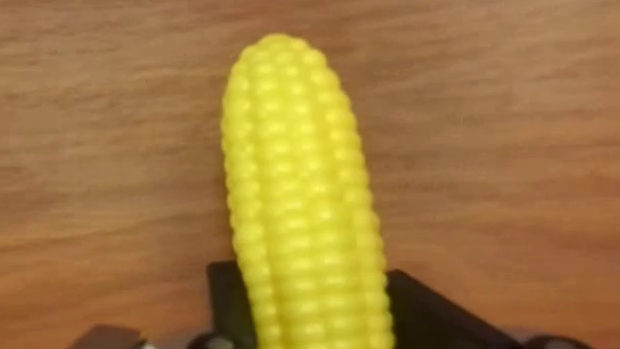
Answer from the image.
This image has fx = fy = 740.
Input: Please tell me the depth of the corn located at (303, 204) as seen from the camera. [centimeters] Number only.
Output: 15.7
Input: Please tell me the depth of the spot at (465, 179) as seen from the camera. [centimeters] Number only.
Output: 20.8
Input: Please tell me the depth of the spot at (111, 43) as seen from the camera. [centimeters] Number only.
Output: 19.9
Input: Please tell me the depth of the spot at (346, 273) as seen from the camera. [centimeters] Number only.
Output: 15.4
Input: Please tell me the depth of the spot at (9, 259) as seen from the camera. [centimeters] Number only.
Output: 18.5
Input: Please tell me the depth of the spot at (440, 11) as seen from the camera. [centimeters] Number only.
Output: 21.4
